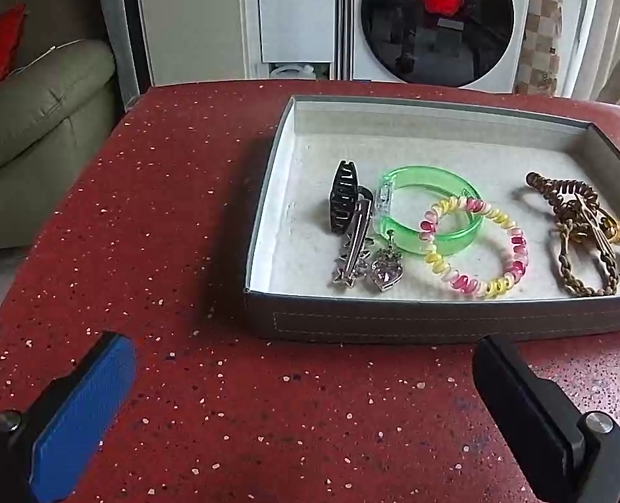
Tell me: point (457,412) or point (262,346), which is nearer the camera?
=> point (457,412)
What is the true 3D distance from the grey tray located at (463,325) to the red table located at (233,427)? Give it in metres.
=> ~0.115m
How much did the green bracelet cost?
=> I can't tell its price from the photo.
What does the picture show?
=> A shallow box holding bracelets, hair clips and other small accessories sits on a speckled red surface, with gripper jaws in the foreground.
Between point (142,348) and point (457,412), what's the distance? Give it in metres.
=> ~0.159m
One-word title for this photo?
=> Accessories
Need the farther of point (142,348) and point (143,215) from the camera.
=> point (143,215)
